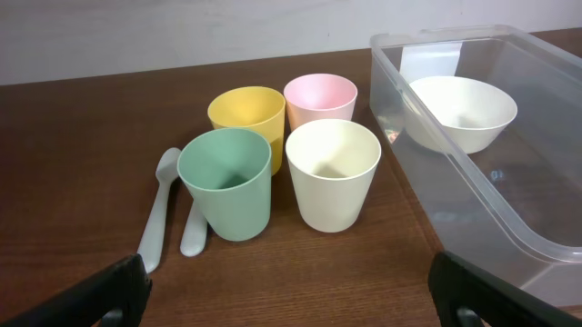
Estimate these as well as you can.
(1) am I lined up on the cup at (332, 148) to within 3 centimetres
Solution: nope
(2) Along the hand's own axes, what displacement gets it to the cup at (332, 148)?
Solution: right 3.8 centimetres, then down 3.7 centimetres, then forward 18.5 centimetres
